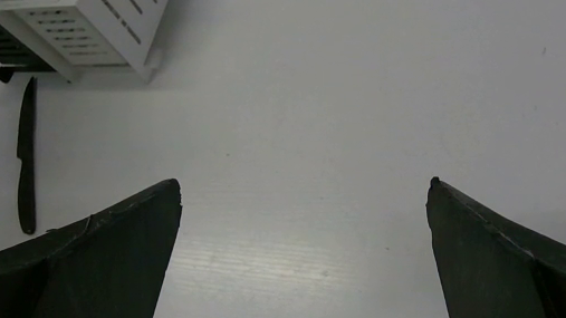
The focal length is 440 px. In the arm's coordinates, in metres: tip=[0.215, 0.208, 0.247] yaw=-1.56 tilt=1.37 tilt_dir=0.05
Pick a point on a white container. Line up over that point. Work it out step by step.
White container: at (88, 11)
Spot straight below the gripper: (378, 297)
Gap right in the picture ≈ -0.248 m
Gap up in the picture ≈ 0.249 m
Picture right, in the arm's axes = (cos(yaw), sin(yaw)) = (cos(-1.56), sin(-1.56)) = (0.011, -1.000)
Picture up, in the arm's axes = (-sin(yaw), cos(yaw)) = (1.000, 0.011)
Move = gap right × picture right + gap up × picture up = -0.248 × (0.011, -1.000) + 0.249 × (1.000, 0.011) = (0.246, 0.251) m
New position = tip + move = (0.215, 0.208) + (0.246, 0.251) = (0.461, 0.459) m
Length of the move = √(0.246² + 0.251²) = 0.351 m
Lined up already (within 0.02 m)? 0.351 ≥ 0.02, so no
